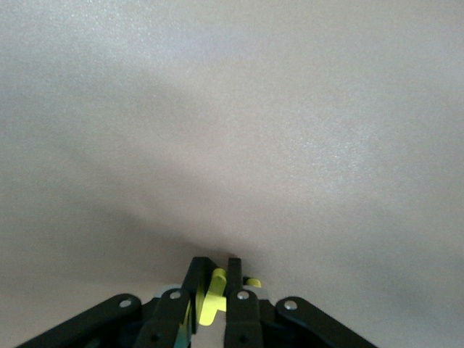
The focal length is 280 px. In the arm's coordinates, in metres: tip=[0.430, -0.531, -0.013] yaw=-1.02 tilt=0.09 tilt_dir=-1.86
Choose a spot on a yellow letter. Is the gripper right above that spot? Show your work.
Yellow letter: at (214, 299)
Going straight down, the gripper lands at: (216, 283)
Gap right in the picture ≈ -0.001 m
Gap up in the picture ≈ 0.001 m
Picture right, in the arm's axes = (cos(yaw), sin(yaw)) = (cos(-1.02), sin(-1.02)) = (0.523, -0.852)
Picture up, in the arm's axes = (-sin(yaw), cos(yaw)) = (0.852, 0.523)
Move = gap right × picture right + gap up × picture up = -0.001 × (0.523, -0.852) + 0.001 × (0.852, 0.523) = (0.000, 0.001) m
Target = tip + move = (0.430, -0.531) + (0.000, 0.001) = (0.430, -0.530) m
Distance to move = √(0.000² + 0.001²) = 0.001 m
Lined up (within 0.02 m)? 0.001 < 0.02, so yes
